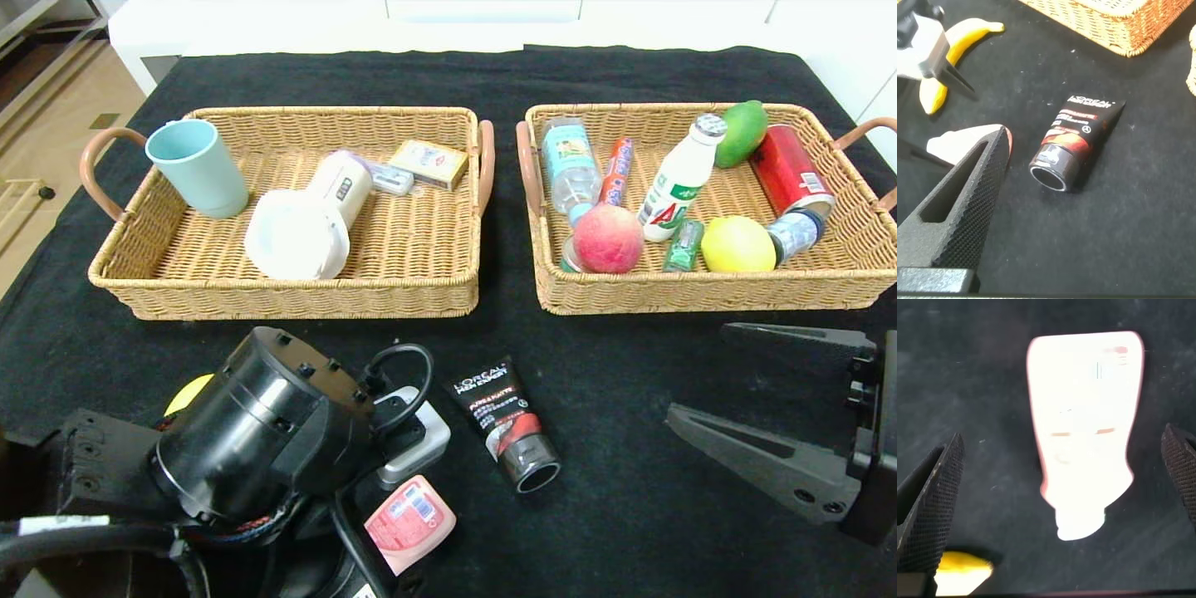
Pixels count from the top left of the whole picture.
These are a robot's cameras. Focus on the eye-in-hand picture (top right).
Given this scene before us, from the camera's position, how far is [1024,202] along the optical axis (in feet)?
1.02

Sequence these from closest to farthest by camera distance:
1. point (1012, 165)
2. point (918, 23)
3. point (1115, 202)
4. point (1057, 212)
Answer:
point (918, 23)
point (1115, 202)
point (1057, 212)
point (1012, 165)

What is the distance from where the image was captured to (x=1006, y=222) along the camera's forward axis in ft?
1.01

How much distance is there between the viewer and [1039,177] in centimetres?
28.7

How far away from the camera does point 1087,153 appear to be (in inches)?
11.04

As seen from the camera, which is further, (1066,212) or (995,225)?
(995,225)

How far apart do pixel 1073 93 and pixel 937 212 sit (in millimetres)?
284

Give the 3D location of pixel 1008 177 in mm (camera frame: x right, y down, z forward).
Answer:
(-44, 35, 334)

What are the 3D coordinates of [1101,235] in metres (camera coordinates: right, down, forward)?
(0.054, 0.084, 0.259)

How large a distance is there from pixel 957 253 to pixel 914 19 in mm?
194

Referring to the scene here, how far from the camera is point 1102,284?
23.9 cm

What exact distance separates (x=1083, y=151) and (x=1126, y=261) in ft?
0.37

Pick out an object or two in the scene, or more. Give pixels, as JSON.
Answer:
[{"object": "banana", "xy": [955, 57]}]

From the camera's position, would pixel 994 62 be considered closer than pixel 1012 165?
No

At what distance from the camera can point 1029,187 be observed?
316 mm

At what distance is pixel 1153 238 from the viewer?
0.24 metres

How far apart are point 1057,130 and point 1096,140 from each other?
1.70 inches

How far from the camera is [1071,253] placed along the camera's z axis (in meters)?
0.26
